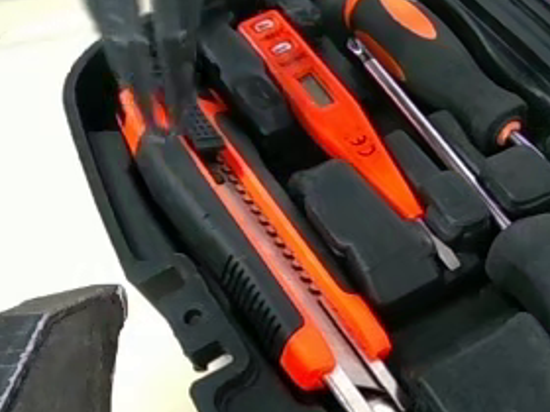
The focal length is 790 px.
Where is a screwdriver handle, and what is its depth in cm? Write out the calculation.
Location: (411, 42)
Edge pixels: (403, 82), (452, 31)
Size in pixels = √((452 − 403)² + (82 − 31)²) = 71 px
Real size ≈ 2.3 cm
Depth = focal length × real size / size in pixels = 790 × 2.3 / 71 = 25.6 cm
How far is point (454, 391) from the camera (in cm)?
18.8
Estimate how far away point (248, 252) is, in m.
0.212
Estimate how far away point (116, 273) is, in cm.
24.5
